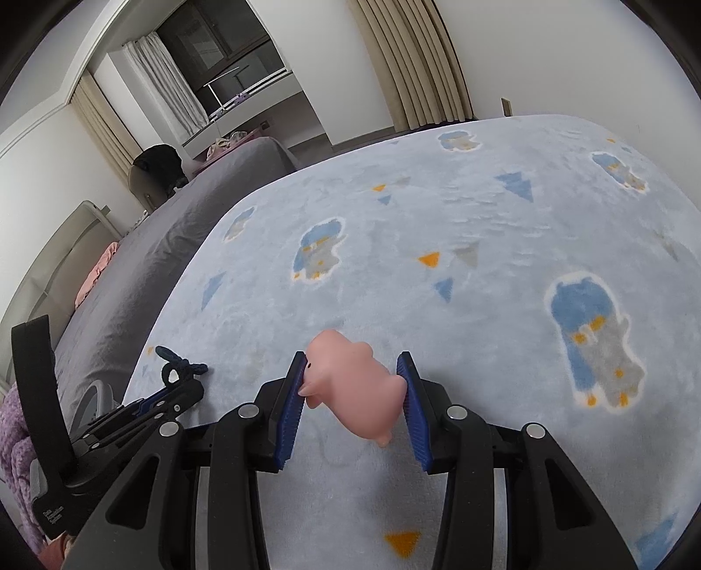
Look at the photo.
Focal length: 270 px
* **est. distance the pink rubber pig toy near (351, 386) to the spot at pixel (467, 290):** 10.2 centimeters
* **which nearer the spot at pixel (314, 373) vs the spot at pixel (133, 201):** the spot at pixel (314, 373)
* **depth of the pink rubber pig toy near (351, 386):** 9.4 centimeters
* **the spot at pixel (346, 105) z distance from camera:** 152.9 centimeters
* **the spot at pixel (467, 290) camera depth:** 15.6 centimeters
* **lens-to-spot at pixel (536, 407) distance:** 9.8 centimeters
